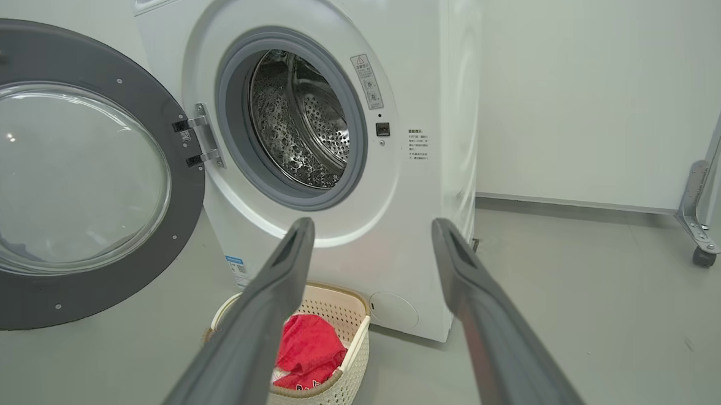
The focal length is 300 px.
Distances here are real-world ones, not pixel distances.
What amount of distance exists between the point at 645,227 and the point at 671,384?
608 mm

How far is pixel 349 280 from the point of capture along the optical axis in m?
0.673

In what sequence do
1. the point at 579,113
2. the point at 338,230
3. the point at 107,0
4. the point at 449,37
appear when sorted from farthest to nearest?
1. the point at 107,0
2. the point at 579,113
3. the point at 338,230
4. the point at 449,37

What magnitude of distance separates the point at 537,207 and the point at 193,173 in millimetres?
1174

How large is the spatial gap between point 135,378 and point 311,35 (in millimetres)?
853

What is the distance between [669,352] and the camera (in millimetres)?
585

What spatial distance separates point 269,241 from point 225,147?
9.31 inches

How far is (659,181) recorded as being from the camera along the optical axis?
0.886 metres

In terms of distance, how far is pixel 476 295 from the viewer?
78 millimetres

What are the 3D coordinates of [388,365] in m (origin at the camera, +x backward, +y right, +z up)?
(-0.644, 0.057, -0.360)

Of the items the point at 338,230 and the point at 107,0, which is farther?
the point at 107,0

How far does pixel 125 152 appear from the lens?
20.93 inches

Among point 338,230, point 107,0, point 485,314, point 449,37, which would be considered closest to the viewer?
point 485,314

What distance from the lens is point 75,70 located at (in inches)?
18.47

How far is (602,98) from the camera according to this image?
2.855ft

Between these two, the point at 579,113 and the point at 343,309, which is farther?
the point at 579,113

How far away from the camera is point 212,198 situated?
75.8 cm

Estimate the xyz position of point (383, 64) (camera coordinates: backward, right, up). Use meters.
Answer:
(-0.447, 0.030, 0.199)

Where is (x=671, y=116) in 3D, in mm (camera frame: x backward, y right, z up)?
(-815, 855, 238)

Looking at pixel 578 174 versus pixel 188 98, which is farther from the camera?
pixel 578 174

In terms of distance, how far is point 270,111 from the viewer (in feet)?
2.351

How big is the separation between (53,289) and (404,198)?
0.603 m

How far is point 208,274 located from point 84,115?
700mm
